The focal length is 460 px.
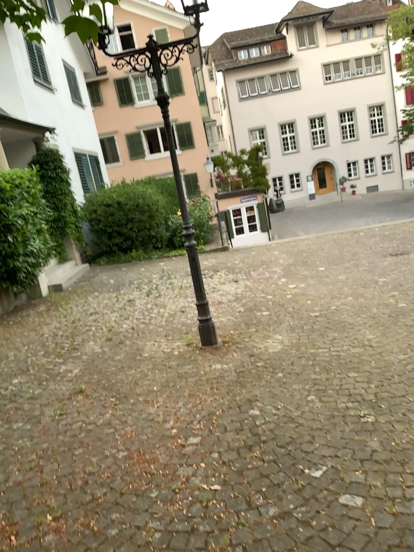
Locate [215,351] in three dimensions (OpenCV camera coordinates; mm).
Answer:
(80, 785, 4703)

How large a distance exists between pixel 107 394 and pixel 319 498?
2285 millimetres

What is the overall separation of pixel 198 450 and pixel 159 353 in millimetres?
2131

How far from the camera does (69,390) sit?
4270 millimetres

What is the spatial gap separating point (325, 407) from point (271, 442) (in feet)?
1.77

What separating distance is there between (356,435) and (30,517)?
6.16 ft

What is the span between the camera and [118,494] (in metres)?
2.55

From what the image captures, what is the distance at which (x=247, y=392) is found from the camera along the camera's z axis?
3598 mm

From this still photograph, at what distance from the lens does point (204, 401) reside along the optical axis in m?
3.57

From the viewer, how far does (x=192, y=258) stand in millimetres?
4633

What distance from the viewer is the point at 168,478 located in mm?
2617

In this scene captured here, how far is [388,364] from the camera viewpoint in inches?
148

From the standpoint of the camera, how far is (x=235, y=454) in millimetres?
2744

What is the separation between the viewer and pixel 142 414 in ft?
11.5

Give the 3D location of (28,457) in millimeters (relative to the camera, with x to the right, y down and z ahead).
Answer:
(-1226, 1246, 3150)

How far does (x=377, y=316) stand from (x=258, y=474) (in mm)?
2999

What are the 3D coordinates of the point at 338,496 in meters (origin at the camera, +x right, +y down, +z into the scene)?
(0.63, 1.06, 2.22)
